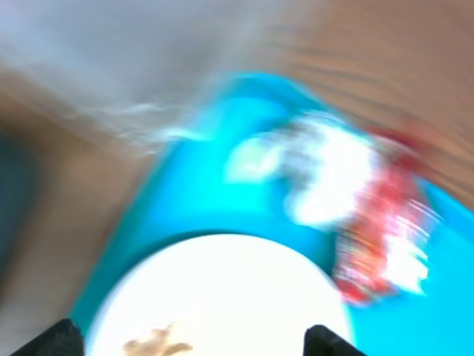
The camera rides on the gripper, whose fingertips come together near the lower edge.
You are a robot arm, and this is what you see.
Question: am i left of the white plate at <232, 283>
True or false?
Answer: True.

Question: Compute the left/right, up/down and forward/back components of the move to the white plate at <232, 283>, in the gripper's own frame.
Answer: Right: 1.1 inches, then down: 3.8 inches, then forward: 5.9 inches.

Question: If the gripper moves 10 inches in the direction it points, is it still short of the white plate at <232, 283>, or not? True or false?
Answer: False.

